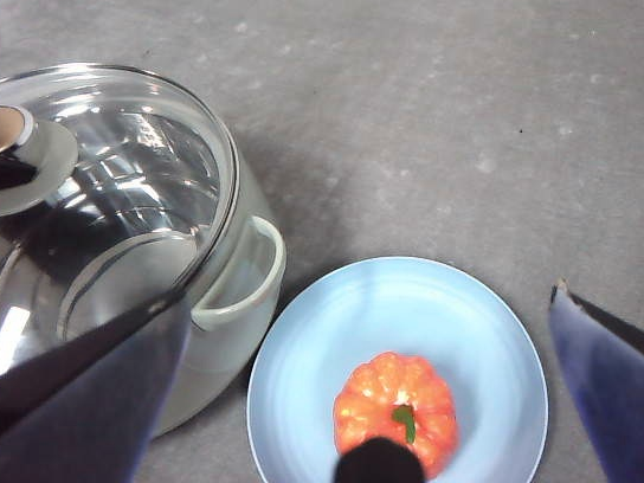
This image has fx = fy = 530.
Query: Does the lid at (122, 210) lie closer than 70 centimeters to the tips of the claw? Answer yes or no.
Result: yes
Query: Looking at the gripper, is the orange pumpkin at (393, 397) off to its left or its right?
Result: right
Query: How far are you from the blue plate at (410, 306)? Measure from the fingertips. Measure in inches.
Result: around 11.4 inches
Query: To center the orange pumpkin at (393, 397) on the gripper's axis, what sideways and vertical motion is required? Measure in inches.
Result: 0.6 inches right; 6.2 inches down
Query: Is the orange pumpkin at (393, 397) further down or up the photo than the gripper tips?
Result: down
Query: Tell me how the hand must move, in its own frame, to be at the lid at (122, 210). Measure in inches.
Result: 8.2 inches left; 3.9 inches down; 11.8 inches forward
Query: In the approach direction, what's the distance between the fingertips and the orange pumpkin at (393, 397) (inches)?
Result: around 5.6 inches
